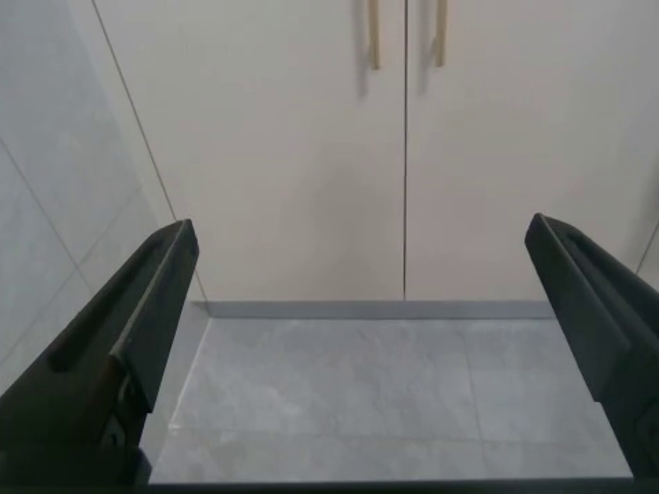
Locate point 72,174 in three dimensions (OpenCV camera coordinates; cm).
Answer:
(-34.2, -9.6, 59.0)

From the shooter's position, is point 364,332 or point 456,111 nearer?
point 456,111

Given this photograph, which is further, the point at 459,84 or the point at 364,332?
the point at 364,332

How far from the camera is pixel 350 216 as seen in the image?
0.787 meters

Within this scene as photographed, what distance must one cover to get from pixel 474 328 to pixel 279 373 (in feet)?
1.419

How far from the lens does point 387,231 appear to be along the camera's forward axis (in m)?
0.803

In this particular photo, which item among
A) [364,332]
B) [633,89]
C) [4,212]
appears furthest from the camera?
[364,332]

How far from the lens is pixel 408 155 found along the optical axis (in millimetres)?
704

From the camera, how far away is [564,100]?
2.070 feet

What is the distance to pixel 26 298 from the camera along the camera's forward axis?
51.3 centimetres

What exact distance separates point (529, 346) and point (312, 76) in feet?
2.270

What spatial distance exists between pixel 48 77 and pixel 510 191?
0.680 meters

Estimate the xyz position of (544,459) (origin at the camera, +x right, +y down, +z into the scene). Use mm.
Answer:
(362, 358, 740)

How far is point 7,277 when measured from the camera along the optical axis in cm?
48.6

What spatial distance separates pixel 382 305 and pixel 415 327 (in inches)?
3.52

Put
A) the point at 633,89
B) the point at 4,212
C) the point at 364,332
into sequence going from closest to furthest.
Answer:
the point at 4,212
the point at 633,89
the point at 364,332

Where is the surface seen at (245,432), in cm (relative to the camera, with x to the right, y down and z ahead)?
(-15.7, 34.5, 82.1)

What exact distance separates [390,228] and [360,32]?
0.333m

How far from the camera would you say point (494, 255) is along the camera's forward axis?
826mm

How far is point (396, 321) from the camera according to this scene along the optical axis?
3.307 feet

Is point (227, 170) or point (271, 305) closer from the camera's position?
point (227, 170)

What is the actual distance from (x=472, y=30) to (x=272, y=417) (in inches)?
28.51

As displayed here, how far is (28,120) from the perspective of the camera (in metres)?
0.516
